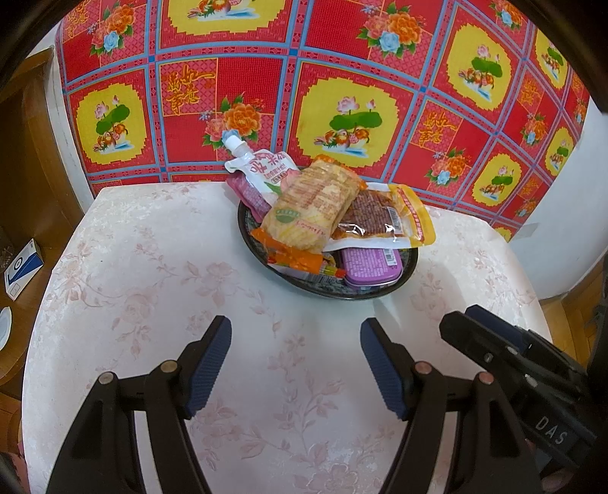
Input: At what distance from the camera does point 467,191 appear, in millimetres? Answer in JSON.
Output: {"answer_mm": 296}
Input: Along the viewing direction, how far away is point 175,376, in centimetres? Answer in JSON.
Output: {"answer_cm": 6.4}
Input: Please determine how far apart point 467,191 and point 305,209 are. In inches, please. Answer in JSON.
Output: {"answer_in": 12.9}
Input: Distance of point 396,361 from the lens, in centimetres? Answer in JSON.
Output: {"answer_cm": 7.4}
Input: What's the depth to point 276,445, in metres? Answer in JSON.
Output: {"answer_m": 0.108}
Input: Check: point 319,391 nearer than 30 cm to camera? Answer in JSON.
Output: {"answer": true}
